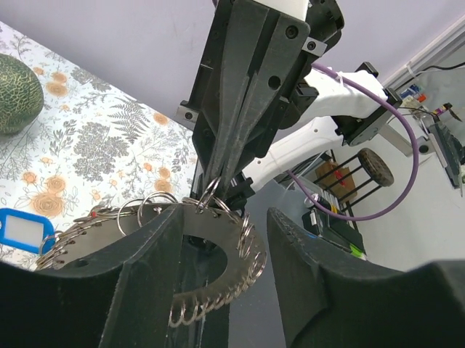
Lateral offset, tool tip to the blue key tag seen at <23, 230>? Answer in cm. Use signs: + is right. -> -30
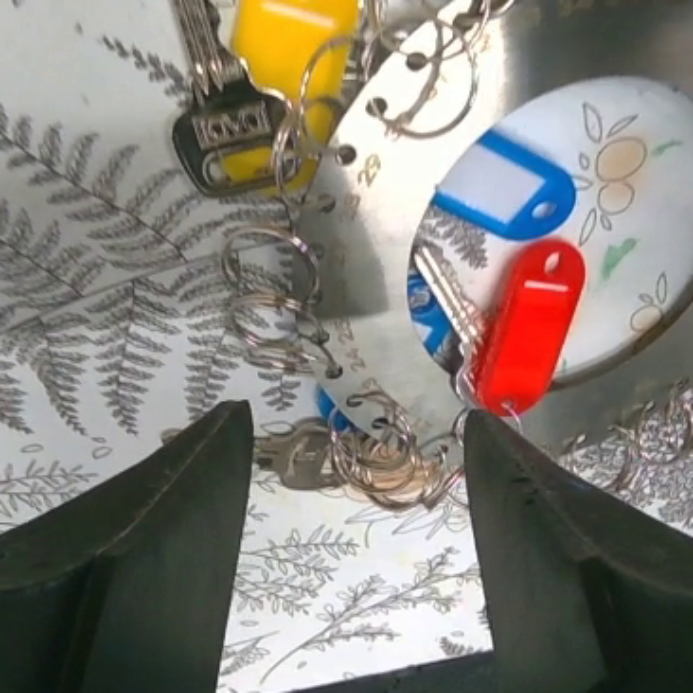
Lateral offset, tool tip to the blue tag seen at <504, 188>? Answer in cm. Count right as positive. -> +3
